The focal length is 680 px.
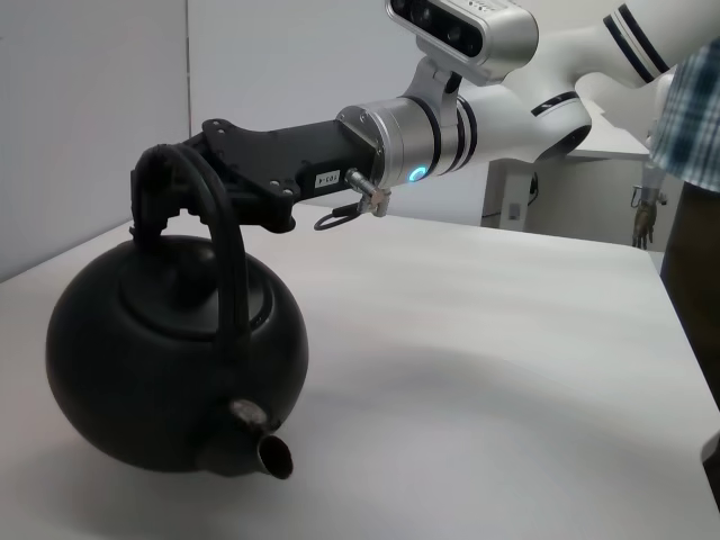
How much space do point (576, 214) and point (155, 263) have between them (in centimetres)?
238.0

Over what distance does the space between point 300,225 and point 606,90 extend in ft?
6.418

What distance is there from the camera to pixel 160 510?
14.32 inches

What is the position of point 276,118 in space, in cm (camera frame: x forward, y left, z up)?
(90.6, 10.1, 20.4)

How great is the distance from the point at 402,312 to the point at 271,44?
438 millimetres

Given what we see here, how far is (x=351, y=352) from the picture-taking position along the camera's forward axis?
540mm

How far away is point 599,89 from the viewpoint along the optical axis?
2.440 metres

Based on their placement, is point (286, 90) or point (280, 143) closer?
point (280, 143)

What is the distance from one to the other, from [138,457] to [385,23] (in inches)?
25.85

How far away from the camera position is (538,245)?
82.1 cm

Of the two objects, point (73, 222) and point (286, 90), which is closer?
point (73, 222)

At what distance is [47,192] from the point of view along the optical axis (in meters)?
0.672

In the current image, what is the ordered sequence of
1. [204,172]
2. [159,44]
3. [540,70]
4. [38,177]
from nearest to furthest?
[204,172] < [540,70] < [38,177] < [159,44]

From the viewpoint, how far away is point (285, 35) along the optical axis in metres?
0.864

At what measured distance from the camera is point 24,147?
2.067 feet

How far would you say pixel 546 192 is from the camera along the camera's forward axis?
2.505 meters

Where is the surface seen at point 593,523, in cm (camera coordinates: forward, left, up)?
(37.3, -13.0, -13.6)

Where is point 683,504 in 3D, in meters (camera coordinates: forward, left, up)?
(0.392, -0.187, -0.131)

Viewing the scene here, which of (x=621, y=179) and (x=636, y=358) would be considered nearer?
(x=636, y=358)

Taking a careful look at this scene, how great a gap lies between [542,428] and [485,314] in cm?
17.9

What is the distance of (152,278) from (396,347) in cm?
26.0

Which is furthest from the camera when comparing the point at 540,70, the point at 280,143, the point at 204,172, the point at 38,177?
the point at 38,177

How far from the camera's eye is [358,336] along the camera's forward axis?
566mm
